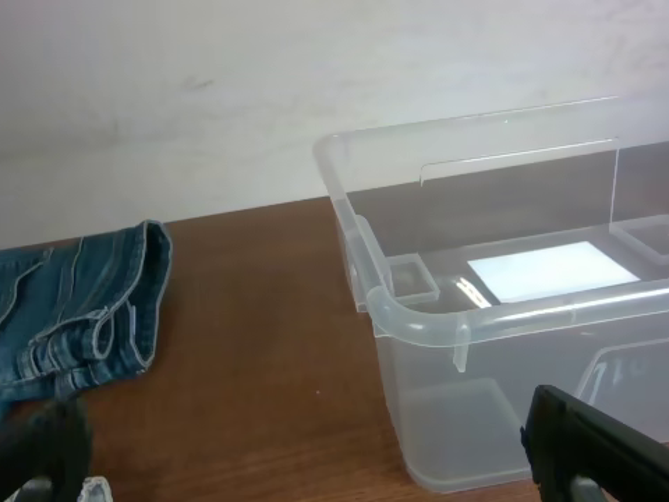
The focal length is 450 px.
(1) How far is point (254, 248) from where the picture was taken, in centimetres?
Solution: ~52.5 centimetres
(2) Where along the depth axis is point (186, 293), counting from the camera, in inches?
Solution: ~18.0 inches
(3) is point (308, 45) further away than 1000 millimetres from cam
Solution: no
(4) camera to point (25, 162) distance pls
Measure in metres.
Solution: ~0.546 metres
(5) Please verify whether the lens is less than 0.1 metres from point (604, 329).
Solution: no
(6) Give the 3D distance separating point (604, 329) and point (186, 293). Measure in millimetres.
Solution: ~373 millimetres
